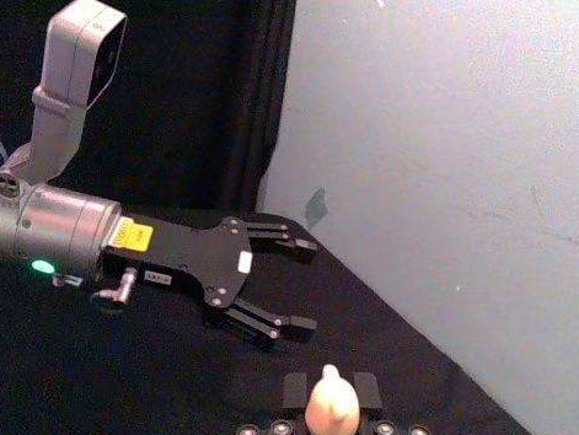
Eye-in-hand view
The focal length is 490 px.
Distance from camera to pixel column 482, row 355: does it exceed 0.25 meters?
yes
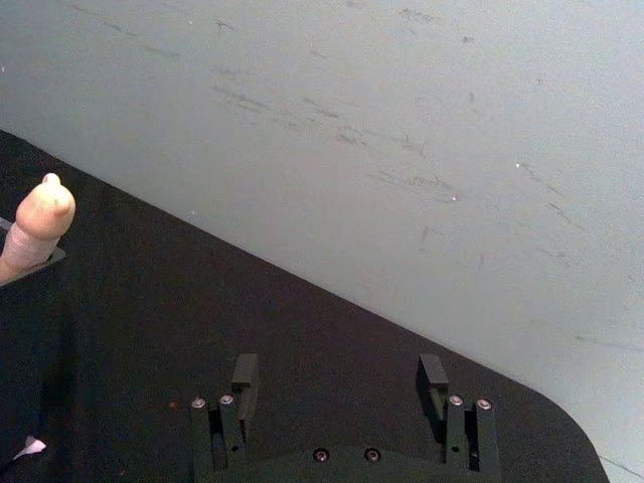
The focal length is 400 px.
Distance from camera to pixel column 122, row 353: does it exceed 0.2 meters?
yes
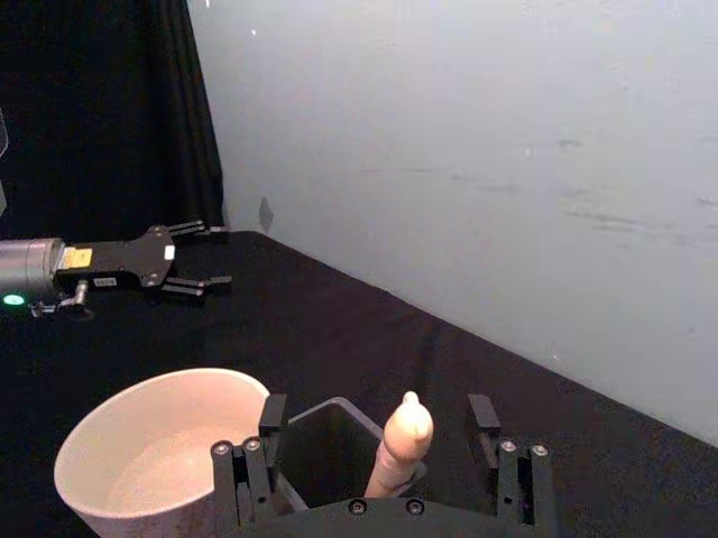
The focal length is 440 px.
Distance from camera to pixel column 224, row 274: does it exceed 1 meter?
no
